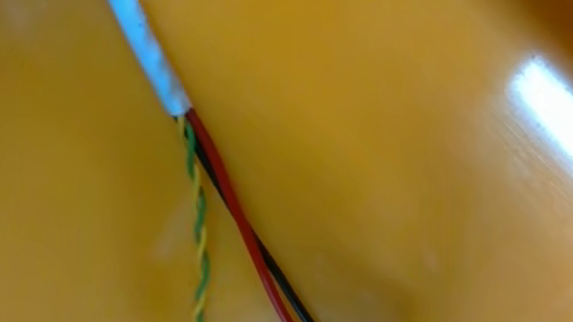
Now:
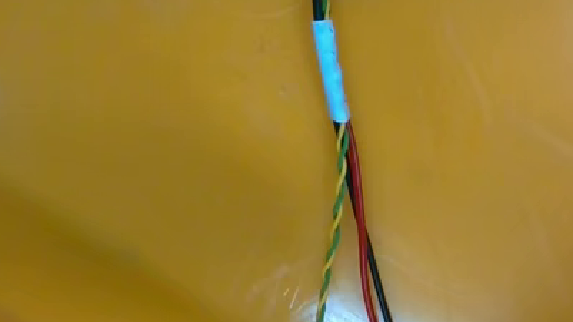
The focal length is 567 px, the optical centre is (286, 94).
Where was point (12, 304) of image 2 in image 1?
out of view
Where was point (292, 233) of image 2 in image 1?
out of view
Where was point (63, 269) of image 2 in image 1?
out of view
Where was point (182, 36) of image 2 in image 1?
out of view
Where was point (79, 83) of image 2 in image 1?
out of view
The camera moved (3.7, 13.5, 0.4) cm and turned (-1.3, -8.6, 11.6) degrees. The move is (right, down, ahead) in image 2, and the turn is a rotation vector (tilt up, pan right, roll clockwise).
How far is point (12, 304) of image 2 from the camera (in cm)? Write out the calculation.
In image 1: out of view, so can't triangulate
Estimated depth ~ 16.5 cm
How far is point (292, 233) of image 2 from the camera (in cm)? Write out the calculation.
In image 1: out of view, so can't triangulate
Estimated depth ~ 14.7 cm
